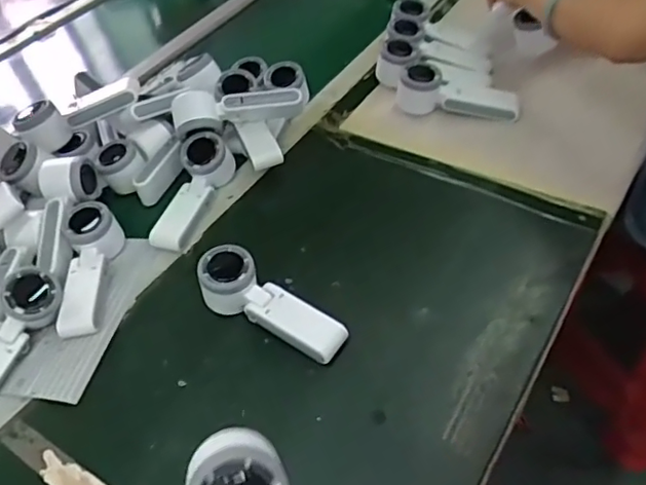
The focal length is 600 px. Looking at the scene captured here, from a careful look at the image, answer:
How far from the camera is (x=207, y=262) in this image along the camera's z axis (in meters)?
0.617

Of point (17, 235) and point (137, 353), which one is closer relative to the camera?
point (137, 353)

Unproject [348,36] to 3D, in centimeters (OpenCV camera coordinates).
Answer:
(5.9, -47.2, 136.5)

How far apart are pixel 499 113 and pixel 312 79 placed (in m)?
0.734

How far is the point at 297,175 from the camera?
80.1cm

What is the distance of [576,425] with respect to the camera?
1.203 m

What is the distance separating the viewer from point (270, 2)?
127.2 centimetres

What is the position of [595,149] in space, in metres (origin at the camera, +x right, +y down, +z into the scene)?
(0.356, -0.121, 0.780)

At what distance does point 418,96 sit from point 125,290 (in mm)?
461

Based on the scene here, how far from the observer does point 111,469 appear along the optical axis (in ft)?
1.730

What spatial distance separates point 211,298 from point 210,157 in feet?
0.652

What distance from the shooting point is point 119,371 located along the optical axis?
1.950 feet

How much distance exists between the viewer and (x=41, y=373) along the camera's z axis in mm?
601

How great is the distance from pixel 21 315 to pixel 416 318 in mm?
405

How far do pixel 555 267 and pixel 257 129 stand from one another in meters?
0.395

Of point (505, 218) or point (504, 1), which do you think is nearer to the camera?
point (505, 218)

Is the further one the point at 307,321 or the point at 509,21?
the point at 509,21

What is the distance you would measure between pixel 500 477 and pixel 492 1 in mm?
921

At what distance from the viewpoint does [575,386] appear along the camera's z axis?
1210mm

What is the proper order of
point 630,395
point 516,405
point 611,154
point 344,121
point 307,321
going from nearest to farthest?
1. point 516,405
2. point 307,321
3. point 611,154
4. point 344,121
5. point 630,395

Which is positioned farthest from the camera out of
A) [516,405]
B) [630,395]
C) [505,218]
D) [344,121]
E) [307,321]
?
[630,395]

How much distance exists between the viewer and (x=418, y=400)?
21.10 inches

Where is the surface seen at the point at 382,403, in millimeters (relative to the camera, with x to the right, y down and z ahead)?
(55, 147, 546)
